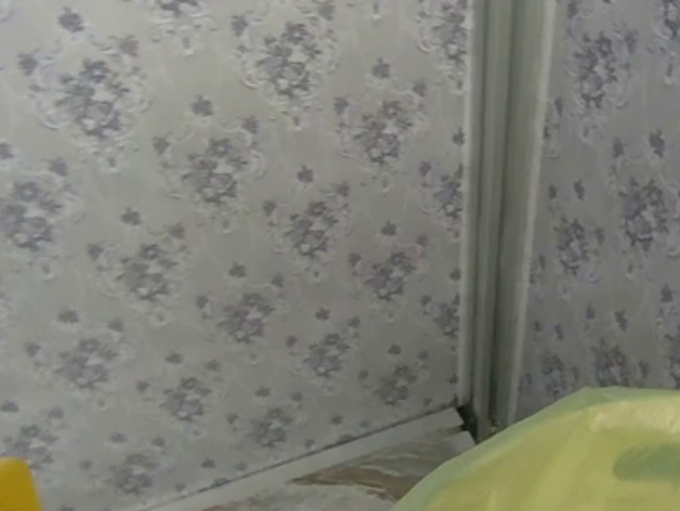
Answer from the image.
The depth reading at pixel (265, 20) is 0.41 m.
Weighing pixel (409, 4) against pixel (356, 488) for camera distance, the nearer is pixel (409, 4).
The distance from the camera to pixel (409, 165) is 0.51 m.
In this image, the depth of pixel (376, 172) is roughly 0.50 m.
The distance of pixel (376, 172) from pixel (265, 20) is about 0.14 m.
